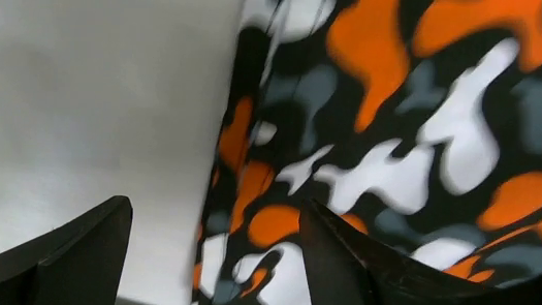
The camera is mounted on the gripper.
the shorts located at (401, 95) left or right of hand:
right
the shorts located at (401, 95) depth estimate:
6 inches
